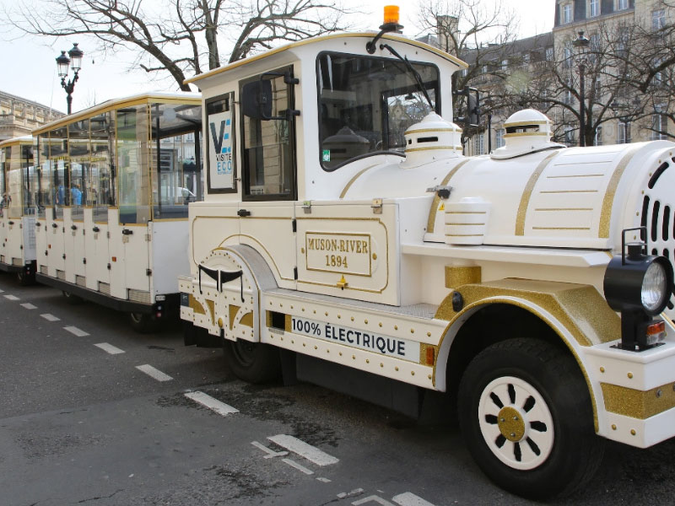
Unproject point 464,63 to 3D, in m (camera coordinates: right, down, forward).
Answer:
(1.11, -1.66, 6.28)

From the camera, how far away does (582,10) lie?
56.3 meters

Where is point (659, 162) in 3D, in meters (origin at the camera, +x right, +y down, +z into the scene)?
(1.72, -0.49, 3.83)

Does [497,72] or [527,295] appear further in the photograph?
[497,72]

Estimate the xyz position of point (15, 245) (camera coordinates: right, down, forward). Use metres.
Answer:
(-6.30, -0.14, 14.20)

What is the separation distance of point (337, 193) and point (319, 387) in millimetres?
1795

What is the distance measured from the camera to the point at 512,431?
3.70m

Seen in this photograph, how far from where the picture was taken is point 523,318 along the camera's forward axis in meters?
4.06

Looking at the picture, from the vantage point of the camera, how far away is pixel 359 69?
18.2ft

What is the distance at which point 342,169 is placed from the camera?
5.45m

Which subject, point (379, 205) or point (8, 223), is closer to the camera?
point (379, 205)

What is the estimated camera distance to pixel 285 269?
5.54 metres

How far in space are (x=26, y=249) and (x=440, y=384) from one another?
38.0 feet

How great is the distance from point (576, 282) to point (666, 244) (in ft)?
1.80

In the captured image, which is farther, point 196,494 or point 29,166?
point 29,166

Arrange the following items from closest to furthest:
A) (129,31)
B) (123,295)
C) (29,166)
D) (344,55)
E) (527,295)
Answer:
(527,295)
(344,55)
(123,295)
(29,166)
(129,31)

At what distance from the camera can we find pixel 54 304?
11.9 m

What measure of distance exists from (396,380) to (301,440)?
0.78 meters

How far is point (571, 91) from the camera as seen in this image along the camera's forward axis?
69.9 ft

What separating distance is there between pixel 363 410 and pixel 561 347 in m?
2.19

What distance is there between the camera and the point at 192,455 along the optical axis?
4607 millimetres

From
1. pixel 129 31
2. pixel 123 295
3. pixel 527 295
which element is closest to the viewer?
pixel 527 295

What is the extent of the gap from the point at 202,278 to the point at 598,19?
51.1 metres
